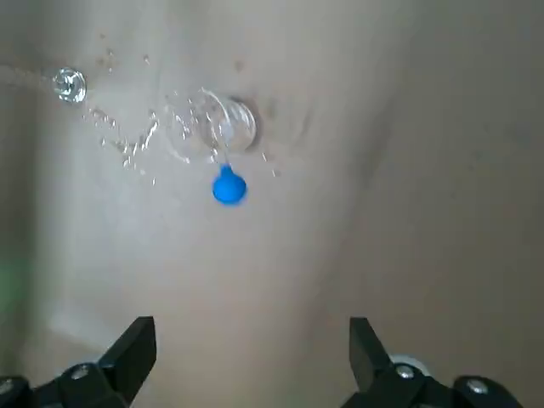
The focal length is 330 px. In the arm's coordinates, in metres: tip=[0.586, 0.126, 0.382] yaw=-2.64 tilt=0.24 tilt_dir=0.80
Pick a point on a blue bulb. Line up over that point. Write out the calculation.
Blue bulb: at (229, 186)
Spot straight below the gripper: (323, 196)
Error right in the image ≈ -0.074 m
Error up in the image ≈ 0.042 m
Image right, in the arm's axes = (cos(yaw), sin(yaw)) = (cos(-2.64), sin(-2.64)) = (-0.877, -0.481)
Image up, in the arm's axes = (-sin(yaw), cos(yaw)) = (0.481, -0.877)
Move = error right × image right + error up × image up = -0.074 × (-0.877, -0.481) + 0.042 × (0.481, -0.877) = (0.085, -0.001) m
New position = tip + move = (0.586, 0.126) + (0.085, -0.001) = (0.671, 0.125) m
Distance to move = √(0.085² + (-0.001)²) = 0.085 m
Lined up to begin with (within 0.02 m)? 0.085 ≥ 0.02, so no
